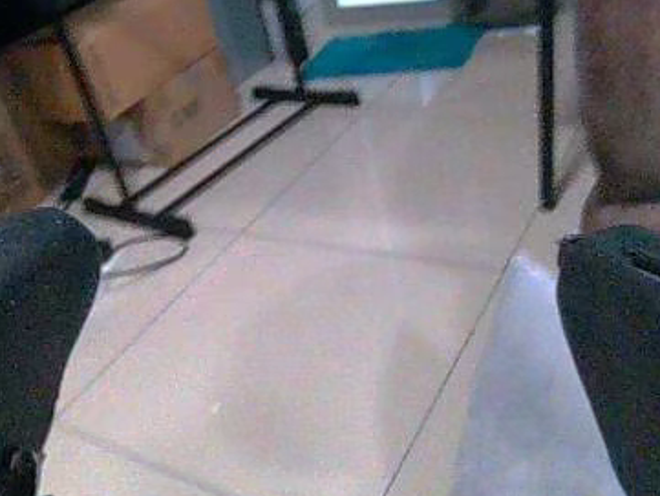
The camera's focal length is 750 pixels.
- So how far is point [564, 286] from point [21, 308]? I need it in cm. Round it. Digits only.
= 7
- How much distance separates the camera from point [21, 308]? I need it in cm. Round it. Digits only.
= 7
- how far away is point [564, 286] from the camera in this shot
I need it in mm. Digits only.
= 109
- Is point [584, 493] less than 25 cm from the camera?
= no
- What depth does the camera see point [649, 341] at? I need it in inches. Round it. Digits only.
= 3
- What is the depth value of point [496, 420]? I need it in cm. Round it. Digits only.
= 65
